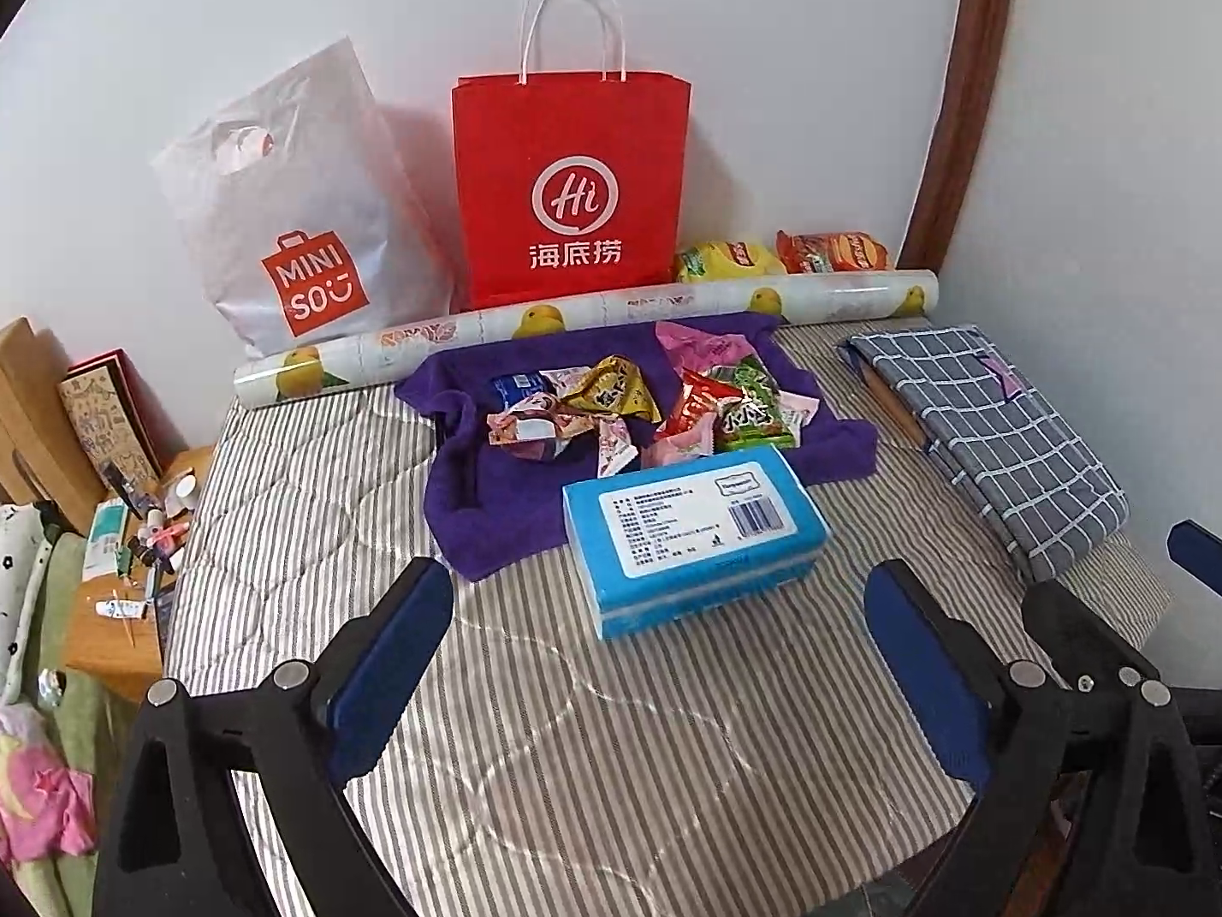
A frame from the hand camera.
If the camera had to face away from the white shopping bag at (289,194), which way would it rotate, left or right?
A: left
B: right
B
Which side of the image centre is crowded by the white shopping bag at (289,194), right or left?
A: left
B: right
A
